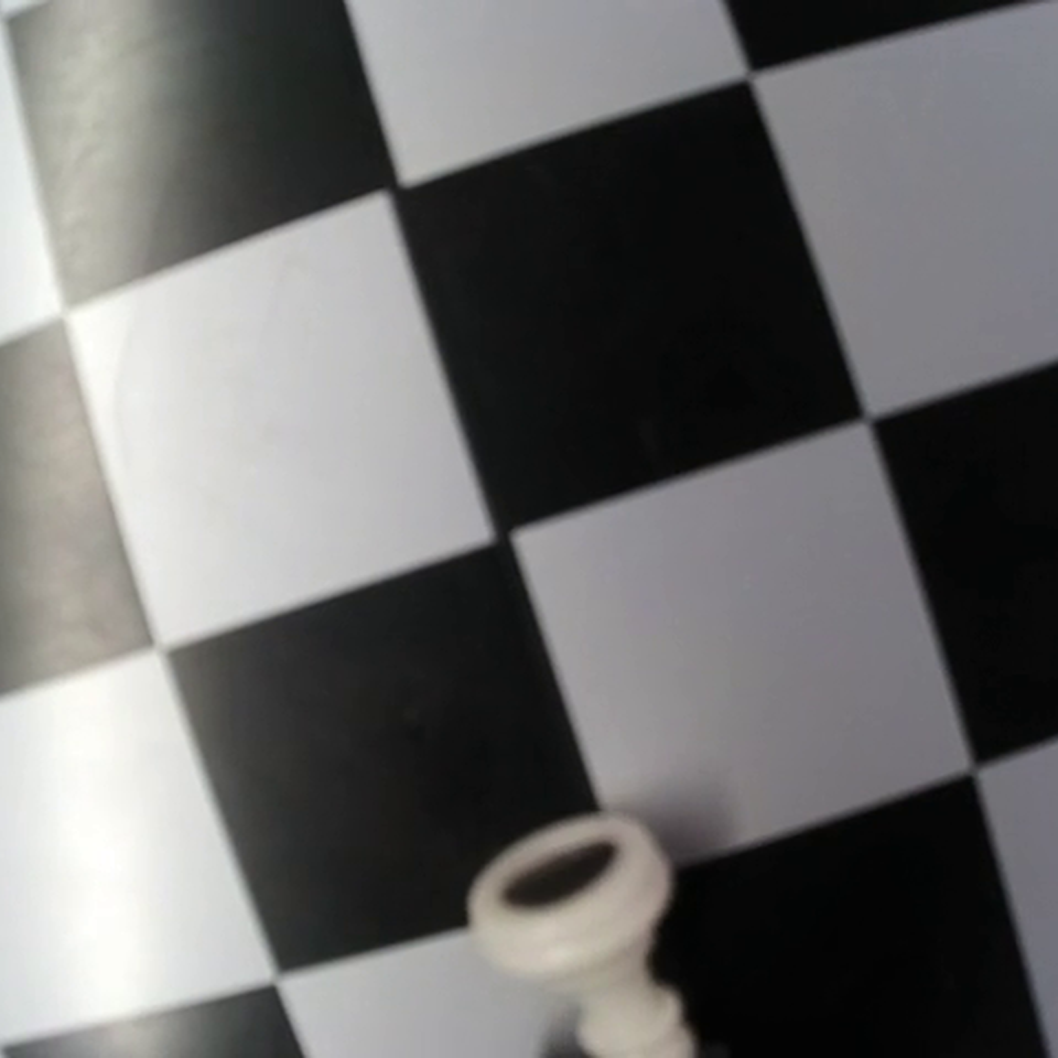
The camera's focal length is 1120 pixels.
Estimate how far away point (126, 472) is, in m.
0.10
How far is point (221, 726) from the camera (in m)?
0.10
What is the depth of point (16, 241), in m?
0.10
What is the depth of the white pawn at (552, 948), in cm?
8.7
